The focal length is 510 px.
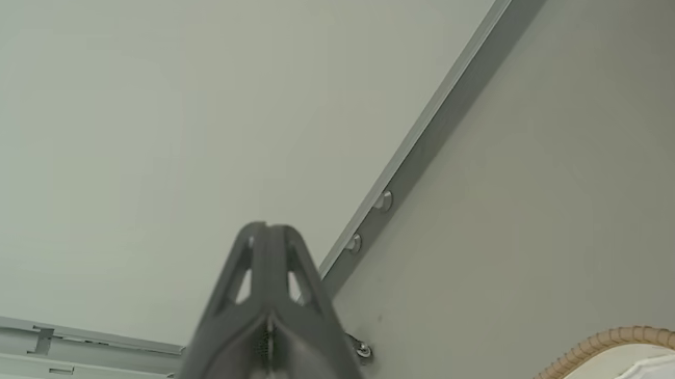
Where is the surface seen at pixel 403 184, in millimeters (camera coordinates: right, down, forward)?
(100, -8, 821)

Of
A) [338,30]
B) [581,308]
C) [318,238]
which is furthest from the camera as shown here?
[318,238]

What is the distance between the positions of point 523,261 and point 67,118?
0.565 meters

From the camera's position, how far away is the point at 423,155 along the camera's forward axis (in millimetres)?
794

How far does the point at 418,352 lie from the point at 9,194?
0.588 meters

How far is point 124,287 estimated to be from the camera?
0.767 m

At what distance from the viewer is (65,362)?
2.480 ft

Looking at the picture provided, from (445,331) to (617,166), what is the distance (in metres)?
0.280

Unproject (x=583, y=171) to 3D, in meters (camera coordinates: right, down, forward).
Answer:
(0.251, -0.018, 0.573)

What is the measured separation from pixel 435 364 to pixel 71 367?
0.528 m

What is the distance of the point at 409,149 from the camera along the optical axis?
0.751 m

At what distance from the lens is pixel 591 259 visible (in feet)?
1.773

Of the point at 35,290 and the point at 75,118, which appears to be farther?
the point at 35,290

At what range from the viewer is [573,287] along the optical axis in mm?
548

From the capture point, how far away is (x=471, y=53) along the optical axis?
0.680m

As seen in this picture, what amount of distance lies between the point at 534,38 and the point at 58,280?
0.744 meters

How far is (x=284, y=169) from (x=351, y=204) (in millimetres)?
125

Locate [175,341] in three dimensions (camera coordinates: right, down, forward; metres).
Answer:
(-0.284, 0.270, 0.870)

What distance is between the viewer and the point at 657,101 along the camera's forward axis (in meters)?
0.522

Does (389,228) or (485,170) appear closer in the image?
(485,170)

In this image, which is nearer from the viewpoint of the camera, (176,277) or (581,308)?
(581,308)

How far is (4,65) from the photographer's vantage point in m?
0.529

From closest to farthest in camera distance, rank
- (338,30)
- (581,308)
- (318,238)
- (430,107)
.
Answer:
(581,308)
(338,30)
(430,107)
(318,238)
